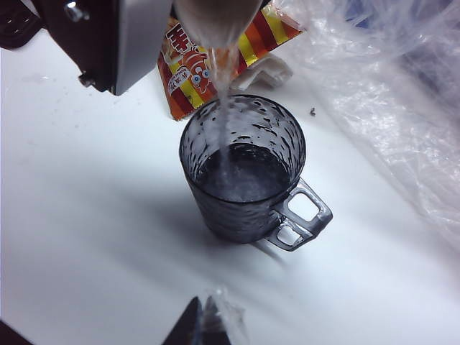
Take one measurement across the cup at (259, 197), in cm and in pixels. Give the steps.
True span ≈ 11.1 cm
Endpoints: (228, 110), (276, 245)
Apparent span = √((276 - 228)² + (245 - 110)²) = 143 px
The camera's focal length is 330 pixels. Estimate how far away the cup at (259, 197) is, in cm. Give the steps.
Distance from the camera = focal length × true span / apparent span = 330 × 11.1 / 143 = 25.6 cm
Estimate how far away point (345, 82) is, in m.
0.327
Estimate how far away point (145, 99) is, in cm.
33.1
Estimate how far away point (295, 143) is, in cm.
20.8
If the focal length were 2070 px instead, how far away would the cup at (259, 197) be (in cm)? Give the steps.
Distance from the camera = focal length × true span / apparent span = 2070 × 11.1 / 143 = 160.7 cm
